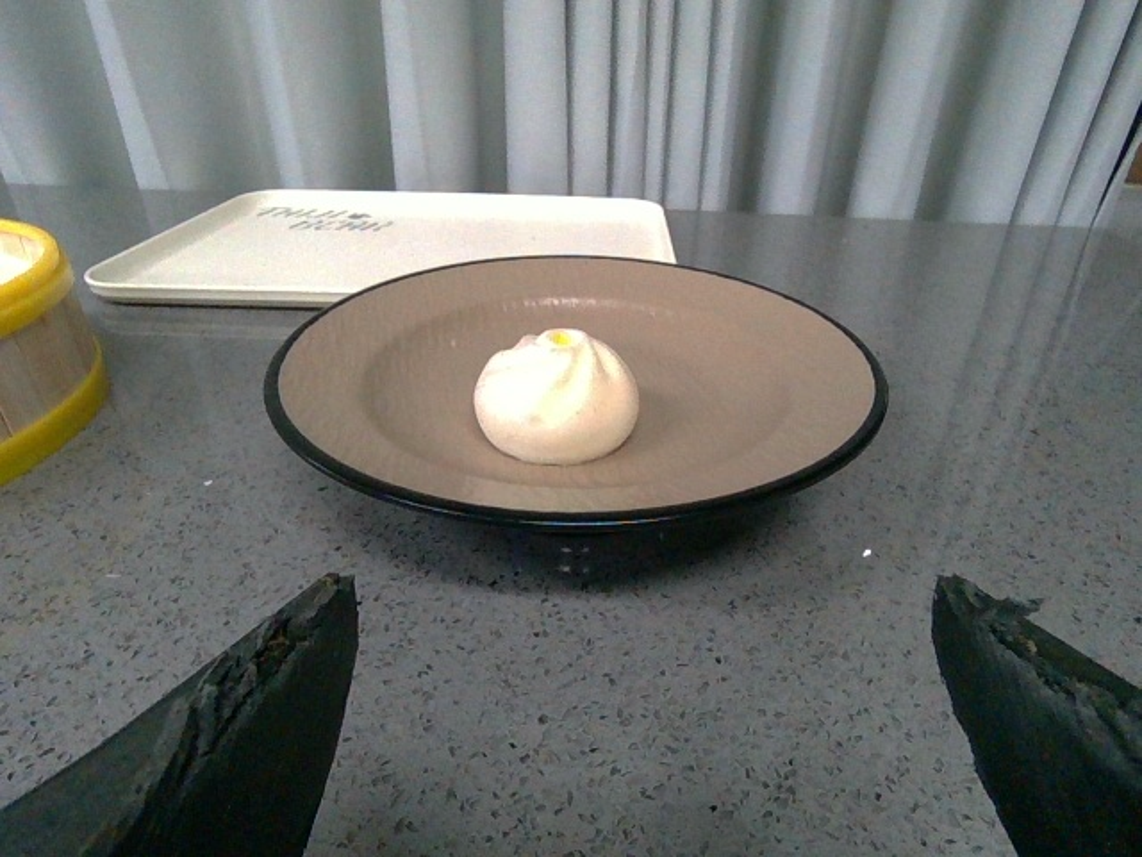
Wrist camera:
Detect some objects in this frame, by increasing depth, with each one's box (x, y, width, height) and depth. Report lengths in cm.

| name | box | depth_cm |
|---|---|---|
| brown plate | [264, 257, 623, 273] | 28.4 |
| yellow cup | [0, 220, 109, 264] | 29.2 |
| white tray | [86, 189, 588, 116] | 54.7 |

